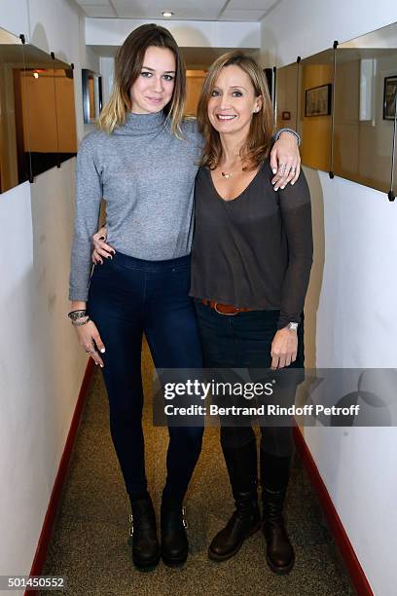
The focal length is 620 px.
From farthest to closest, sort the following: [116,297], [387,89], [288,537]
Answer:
1. [288,537]
2. [116,297]
3. [387,89]

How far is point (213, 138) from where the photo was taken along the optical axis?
78.6 inches

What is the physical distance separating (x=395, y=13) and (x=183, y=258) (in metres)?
0.94

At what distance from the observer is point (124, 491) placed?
271cm

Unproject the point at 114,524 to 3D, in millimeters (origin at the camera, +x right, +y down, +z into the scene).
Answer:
(-340, 915, 2486)

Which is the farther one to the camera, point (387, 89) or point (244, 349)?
point (244, 349)

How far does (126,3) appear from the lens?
3398mm

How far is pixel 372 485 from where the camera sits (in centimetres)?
196

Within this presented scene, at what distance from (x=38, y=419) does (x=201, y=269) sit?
88 centimetres

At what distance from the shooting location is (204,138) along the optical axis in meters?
2.00

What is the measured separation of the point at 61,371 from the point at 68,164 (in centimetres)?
121

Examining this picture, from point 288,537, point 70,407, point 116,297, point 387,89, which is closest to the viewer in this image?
point 387,89

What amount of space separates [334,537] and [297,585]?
30 cm

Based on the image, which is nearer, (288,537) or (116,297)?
(116,297)

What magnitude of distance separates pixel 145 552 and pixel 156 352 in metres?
0.75

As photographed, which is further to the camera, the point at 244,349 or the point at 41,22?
the point at 41,22

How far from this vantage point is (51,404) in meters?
2.58

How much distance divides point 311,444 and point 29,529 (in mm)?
1299

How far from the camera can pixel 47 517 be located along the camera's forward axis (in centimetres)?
238

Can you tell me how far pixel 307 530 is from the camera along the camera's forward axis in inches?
96.0

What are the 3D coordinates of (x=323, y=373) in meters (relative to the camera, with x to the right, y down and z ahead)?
(0.51, 0.31, 2.52)

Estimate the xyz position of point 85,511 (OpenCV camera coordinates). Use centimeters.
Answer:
(-47, 89, 257)

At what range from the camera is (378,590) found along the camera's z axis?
189cm
